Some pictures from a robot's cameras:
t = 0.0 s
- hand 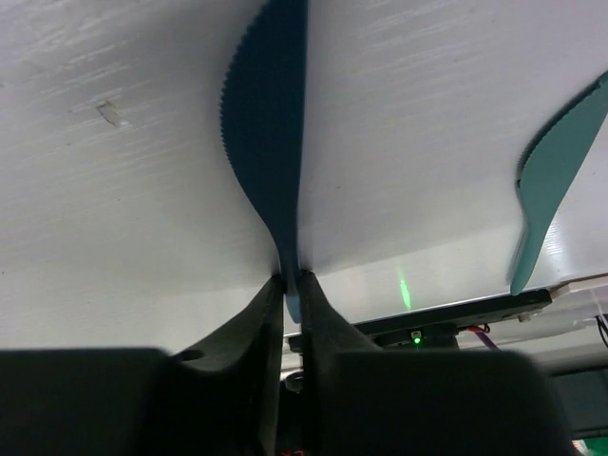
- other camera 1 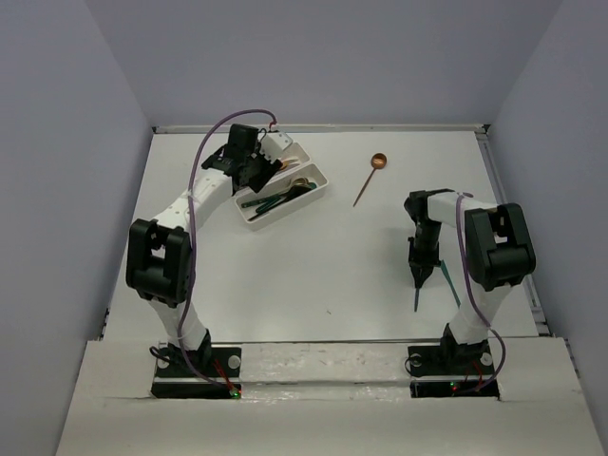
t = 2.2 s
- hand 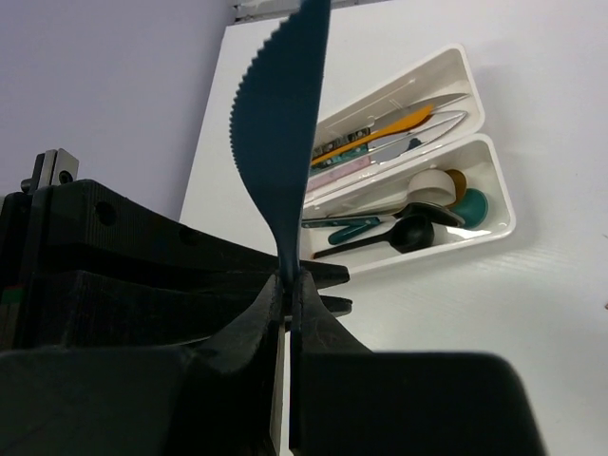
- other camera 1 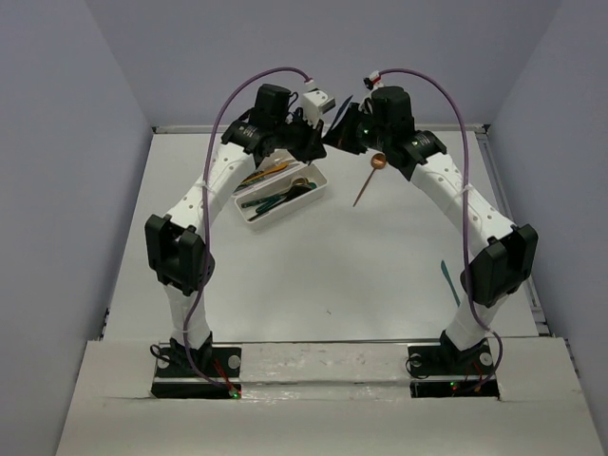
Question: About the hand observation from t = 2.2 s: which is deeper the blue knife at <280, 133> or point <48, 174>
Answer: Point <48, 174>

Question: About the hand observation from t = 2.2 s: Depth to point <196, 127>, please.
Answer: 74.1 cm

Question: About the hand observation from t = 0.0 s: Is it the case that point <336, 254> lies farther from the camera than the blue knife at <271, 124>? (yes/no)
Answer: Yes

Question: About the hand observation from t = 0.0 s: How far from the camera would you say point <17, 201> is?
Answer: 7.6 cm

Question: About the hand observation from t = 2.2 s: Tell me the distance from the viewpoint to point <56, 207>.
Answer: 11.3 cm

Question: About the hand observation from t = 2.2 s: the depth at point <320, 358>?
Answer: 3.3 cm

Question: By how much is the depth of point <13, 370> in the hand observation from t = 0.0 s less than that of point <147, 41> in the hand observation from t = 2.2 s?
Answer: 60.1 cm

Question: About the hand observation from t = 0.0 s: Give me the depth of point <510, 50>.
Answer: 6.2 cm

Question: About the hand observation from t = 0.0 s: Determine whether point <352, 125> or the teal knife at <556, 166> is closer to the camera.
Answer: Point <352, 125>

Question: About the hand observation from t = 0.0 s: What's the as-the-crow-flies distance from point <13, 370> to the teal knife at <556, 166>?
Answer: 12.3 cm

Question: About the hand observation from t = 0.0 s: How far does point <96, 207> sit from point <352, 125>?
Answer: 5.9 cm

